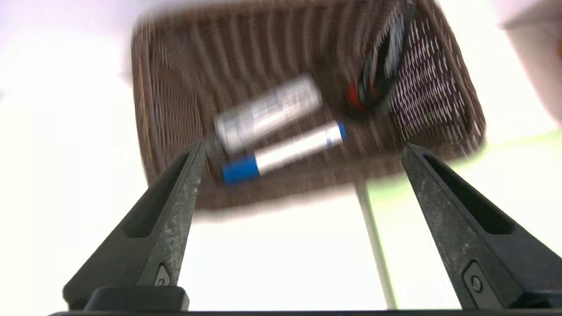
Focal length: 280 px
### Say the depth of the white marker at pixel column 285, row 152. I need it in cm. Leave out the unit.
33.6

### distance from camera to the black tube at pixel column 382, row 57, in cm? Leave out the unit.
31.5

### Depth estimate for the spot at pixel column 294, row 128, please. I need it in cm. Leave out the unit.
34.7

